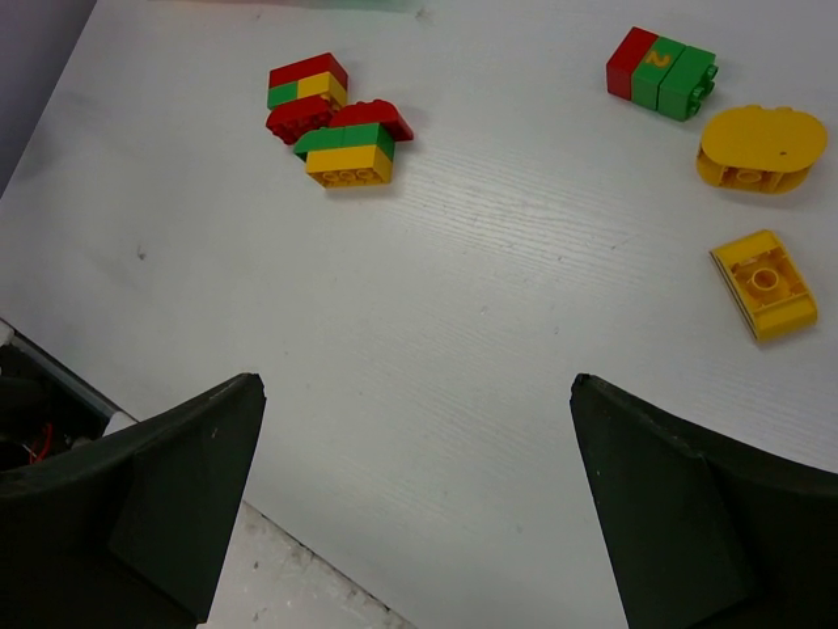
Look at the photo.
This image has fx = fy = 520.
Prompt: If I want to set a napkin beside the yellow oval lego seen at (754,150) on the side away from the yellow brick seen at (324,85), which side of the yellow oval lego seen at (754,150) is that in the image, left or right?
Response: right

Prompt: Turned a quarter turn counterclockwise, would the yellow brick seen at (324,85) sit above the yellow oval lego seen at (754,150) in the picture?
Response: no

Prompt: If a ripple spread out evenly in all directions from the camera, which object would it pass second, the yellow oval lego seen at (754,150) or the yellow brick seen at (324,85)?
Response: the yellow brick

